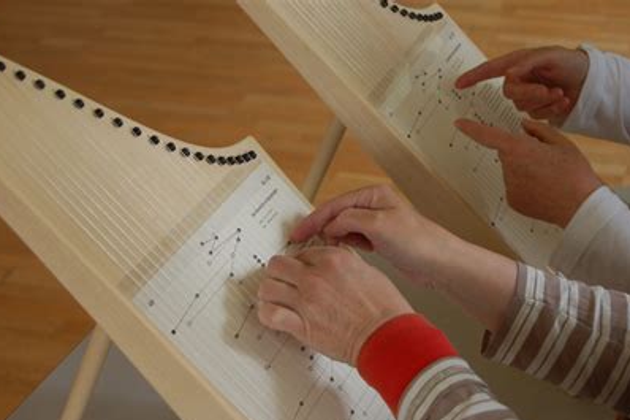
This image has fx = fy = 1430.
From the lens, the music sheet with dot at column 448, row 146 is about 1.57m away.
